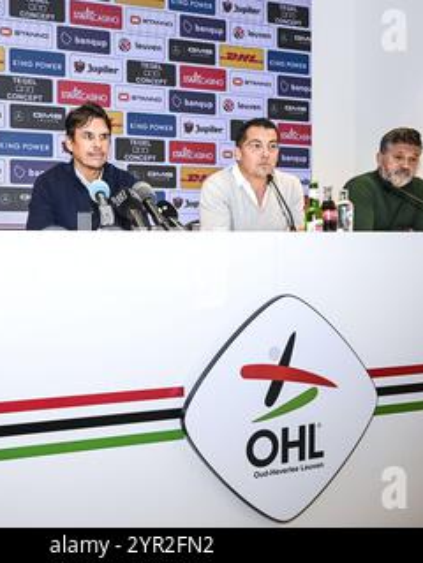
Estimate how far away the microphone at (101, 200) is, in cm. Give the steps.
Opposite edges: (96, 179), (107, 228)
Real size parallel to the image plane ≈ 15.5 cm
Apparent size = sqrt((107 - 96)^2 + (228 - 179)^2) = 50 px
Focal length ≈ 760 px
Depth = focal length * real size / apparent size = 760 * 15.5 / 50 = 235.6 cm
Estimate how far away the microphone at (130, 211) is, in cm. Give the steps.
Opposite edges: (121, 189), (136, 229)
Real size parallel to the image plane ≈ 13.0 cm
Apparent size = sqrt((136 - 121)^2 + (229 - 189)^2) = 43 px
Depth = focal length * real size / apparent size = 760 * 13.0 / 43 = 229.8 cm
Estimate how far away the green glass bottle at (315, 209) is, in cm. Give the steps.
Opposite edges: (314, 182), (313, 231)
Real size parallel to the image plane ≈ 20.6 cm
Apparent size = sqrt((314 - 313)^2 + (231 - 182)^2) = 49 px
Depth = focal length * real size / apparent size = 760 * 20.6 / 49 = 319.5 cm
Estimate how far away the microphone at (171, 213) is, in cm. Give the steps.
Opposite edges: (164, 200), (176, 230)
Real size parallel to the image plane ≈ 10.0 cm
Apparent size = sqrt((176 - 164)^2 + (230 - 200)^2) = 32 px
Depth = focal length * real size / apparent size = 760 * 10.0 / 32 = 237.5 cm
